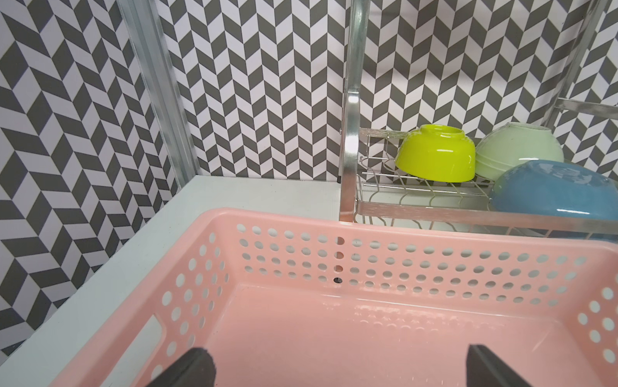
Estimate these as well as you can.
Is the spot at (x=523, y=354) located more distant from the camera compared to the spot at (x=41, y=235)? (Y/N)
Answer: N
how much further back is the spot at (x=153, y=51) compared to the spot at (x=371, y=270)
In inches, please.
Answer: 6.1 inches
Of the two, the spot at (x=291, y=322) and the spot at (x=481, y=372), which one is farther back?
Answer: the spot at (x=291, y=322)
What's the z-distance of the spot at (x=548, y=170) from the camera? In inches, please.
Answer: 10.5 inches
